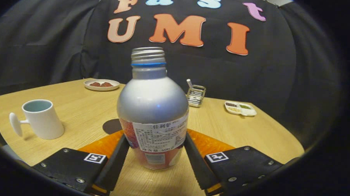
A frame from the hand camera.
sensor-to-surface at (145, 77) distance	9.7 cm
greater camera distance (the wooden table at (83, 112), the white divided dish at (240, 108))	the white divided dish
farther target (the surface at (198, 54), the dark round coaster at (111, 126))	the surface at (198, 54)
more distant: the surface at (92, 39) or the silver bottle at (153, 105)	the surface at (92, 39)
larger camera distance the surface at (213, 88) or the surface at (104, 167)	the surface at (213, 88)
